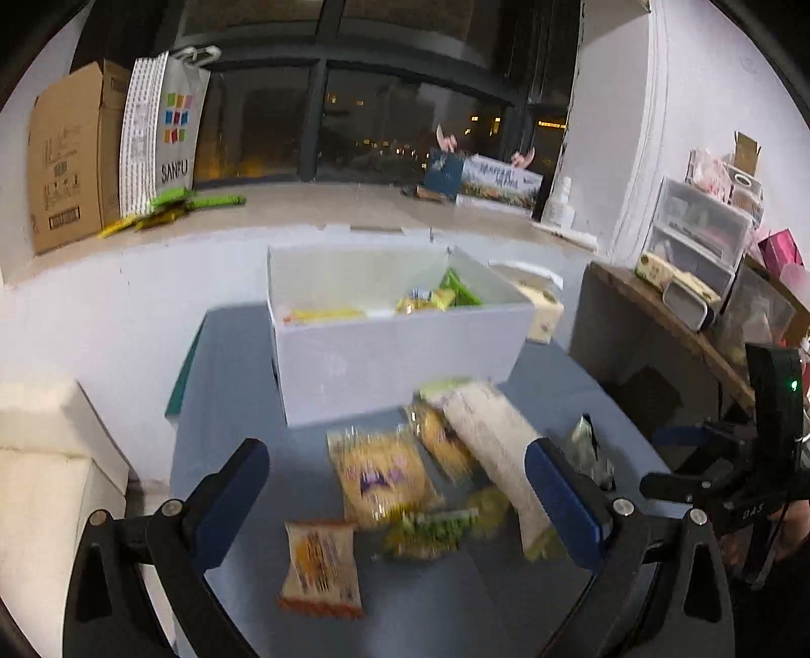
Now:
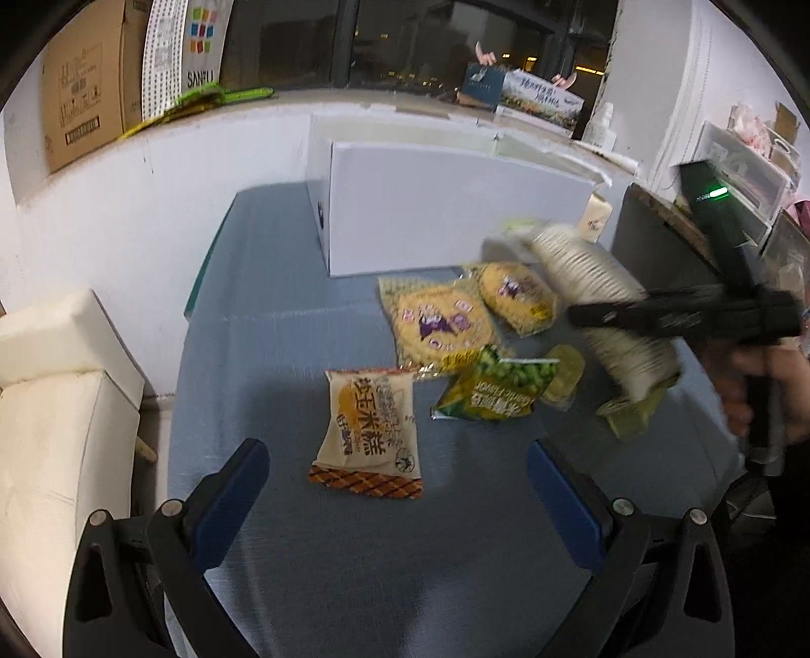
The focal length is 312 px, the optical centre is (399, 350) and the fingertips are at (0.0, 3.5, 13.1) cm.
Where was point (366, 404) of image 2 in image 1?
[316, 554]
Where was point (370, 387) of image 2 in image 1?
[319, 541]
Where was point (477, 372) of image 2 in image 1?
[401, 532]
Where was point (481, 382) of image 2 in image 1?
[405, 539]
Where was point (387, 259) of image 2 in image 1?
[338, 406]
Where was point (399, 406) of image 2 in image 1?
[341, 556]
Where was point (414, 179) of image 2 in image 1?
[351, 350]
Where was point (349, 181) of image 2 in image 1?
[293, 357]
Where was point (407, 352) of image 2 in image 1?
[350, 505]
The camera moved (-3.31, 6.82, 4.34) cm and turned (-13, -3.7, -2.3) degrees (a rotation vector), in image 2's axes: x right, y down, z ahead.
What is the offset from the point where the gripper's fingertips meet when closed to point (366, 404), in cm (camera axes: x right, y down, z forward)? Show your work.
Same point in image 1: (316, 554)
Lens distortion: too large to triangulate
Estimated depth: about 16.9 cm
Right of the camera = (x - centre x) * depth / focal length = (366 - 399) * 16.9 / 312 = -1.8 cm
Down from the camera = (y - centre y) * depth / focal length = (404 - 350) * 16.9 / 312 = 2.9 cm
From the fingertips = (right, down, depth) - fingertips = (-1.8, 2.9, 16.9) - (0.0, 3.5, 13.1) = (-1.8, -0.6, 3.8) cm
Between the fingers? no
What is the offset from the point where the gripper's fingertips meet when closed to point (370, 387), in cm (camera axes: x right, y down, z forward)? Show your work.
Same point in image 1: (319, 541)
Lens distortion: too large to triangulate
Estimated depth: about 17.6 cm
Right of the camera = (x - centre x) * depth / focal length = (370 - 399) * 17.6 / 312 = -1.6 cm
Down from the camera = (y - centre y) * depth / focal length = (387 - 350) * 17.6 / 312 = 2.1 cm
From the fingertips = (right, down, depth) - fingertips = (-1.6, 2.1, 17.6) - (0.0, 3.5, 13.1) = (-1.6, -1.4, 4.5) cm
Between the fingers? no
